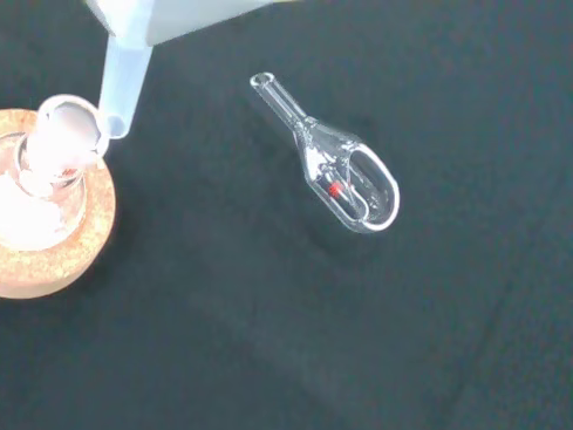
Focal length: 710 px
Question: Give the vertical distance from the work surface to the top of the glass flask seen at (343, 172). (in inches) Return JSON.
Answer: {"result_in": 1.0}

